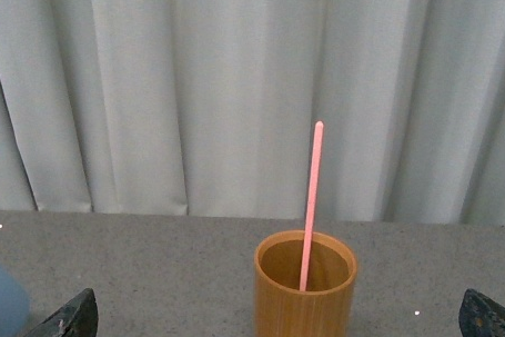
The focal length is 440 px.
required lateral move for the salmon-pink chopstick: right
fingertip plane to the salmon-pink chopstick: 28.1 cm
